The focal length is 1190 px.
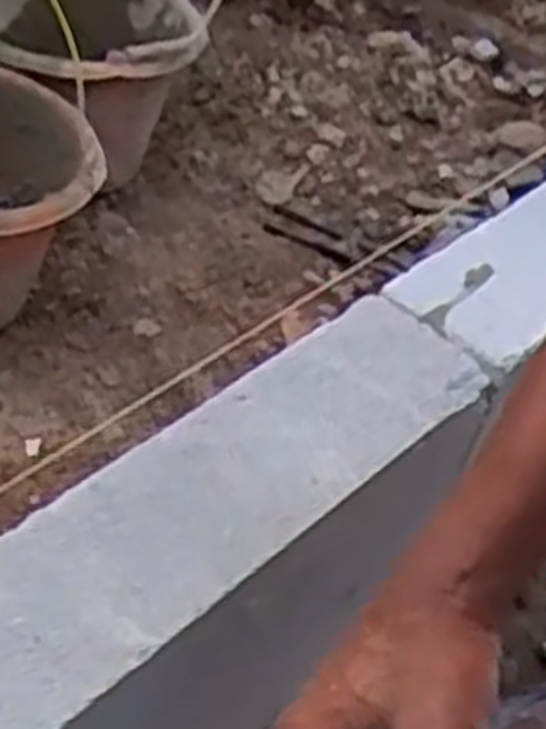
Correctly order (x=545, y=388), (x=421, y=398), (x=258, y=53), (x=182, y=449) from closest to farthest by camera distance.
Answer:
1. (x=545, y=388)
2. (x=182, y=449)
3. (x=421, y=398)
4. (x=258, y=53)

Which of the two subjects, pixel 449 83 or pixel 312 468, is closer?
pixel 312 468

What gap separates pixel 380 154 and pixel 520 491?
140.3cm

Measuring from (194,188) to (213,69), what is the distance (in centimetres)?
26.3

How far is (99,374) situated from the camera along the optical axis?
4.203 feet

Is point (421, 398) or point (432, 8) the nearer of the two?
point (421, 398)

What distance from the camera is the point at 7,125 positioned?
1.311 m

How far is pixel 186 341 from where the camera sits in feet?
4.469

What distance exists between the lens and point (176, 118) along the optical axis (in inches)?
67.09

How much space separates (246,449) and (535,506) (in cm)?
24.2

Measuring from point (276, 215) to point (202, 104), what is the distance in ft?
0.810

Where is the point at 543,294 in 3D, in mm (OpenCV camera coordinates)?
(179, -45, 822)

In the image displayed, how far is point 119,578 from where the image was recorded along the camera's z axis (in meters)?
0.573

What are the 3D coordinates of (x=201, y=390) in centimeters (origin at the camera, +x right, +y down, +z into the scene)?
(-8.0, 2.9, 132.5)

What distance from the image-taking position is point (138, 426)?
4.087ft

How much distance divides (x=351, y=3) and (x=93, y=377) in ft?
3.868

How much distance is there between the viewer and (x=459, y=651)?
43.6 cm

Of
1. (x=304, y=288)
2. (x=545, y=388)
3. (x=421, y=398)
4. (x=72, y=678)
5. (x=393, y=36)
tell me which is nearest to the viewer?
(x=545, y=388)

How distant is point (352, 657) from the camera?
0.446 m

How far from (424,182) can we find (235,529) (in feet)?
4.006

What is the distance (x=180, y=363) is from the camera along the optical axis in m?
1.342

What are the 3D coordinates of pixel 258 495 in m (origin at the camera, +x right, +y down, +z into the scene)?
(-0.007, 0.070, 0.639)

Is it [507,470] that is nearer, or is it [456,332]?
[507,470]
